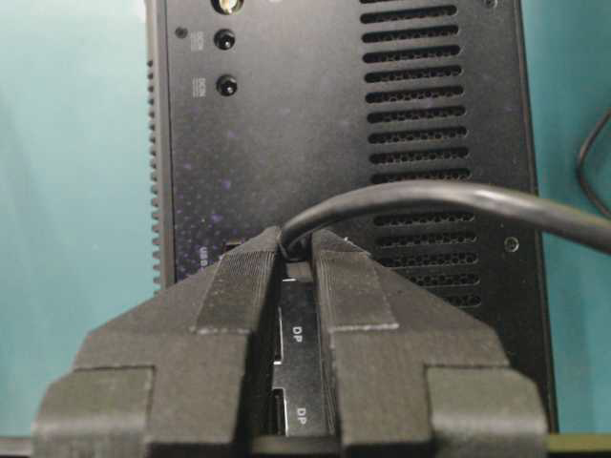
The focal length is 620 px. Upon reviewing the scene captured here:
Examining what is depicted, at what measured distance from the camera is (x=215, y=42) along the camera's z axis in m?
0.187

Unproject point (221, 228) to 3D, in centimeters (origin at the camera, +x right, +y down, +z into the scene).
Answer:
(-2.4, -0.3, 18.3)

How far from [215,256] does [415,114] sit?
0.235 ft

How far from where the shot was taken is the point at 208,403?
78mm

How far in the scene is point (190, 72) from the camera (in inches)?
7.31

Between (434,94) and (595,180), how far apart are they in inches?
7.93

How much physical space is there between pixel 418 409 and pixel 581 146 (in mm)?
307

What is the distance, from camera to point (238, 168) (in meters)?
0.183

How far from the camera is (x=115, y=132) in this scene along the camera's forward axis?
1.185 feet

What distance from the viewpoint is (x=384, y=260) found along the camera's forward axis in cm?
18.0

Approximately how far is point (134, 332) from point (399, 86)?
4.69 inches

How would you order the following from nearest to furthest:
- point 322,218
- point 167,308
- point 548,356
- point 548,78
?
point 167,308 → point 322,218 → point 548,356 → point 548,78

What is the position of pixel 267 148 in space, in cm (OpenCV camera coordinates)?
(-1.0, -2.6, 18.3)

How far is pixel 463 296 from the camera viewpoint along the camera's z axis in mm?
176

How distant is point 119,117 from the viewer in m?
0.362

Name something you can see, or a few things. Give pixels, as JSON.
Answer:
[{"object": "USB cable", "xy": [431, 200]}]

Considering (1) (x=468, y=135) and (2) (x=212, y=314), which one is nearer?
(2) (x=212, y=314)

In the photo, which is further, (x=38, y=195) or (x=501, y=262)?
(x=38, y=195)
